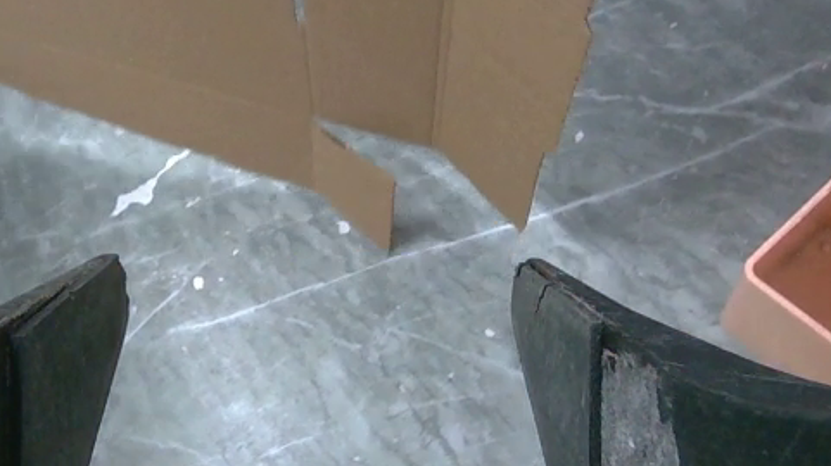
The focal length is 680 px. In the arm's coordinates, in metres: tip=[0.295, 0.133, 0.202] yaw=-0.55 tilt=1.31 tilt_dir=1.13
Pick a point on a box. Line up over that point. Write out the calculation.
Box: at (790, 330)
Spot straight below the gripper: (499, 378)
Error right in the image: about 0.107 m
Error up in the image: about 0.001 m
Image right, in the arm's axes = (cos(yaw), sin(yaw)) = (cos(-0.55), sin(-0.55)) = (0.853, -0.523)
Image up, in the arm's axes = (-sin(yaw), cos(yaw)) = (0.523, 0.853)
Move = error right * image right + error up * image up = 0.107 * (0.853, -0.523) + 0.001 * (0.523, 0.853) = (0.092, -0.055) m
New position = tip + move = (0.295, 0.133) + (0.092, -0.055) = (0.387, 0.078) m
Length of the move = sqrt(0.092^2 + (-0.055)^2) = 0.107 m
Lined up before the move (within 0.02 m)? 0.107 >= 0.02, so no
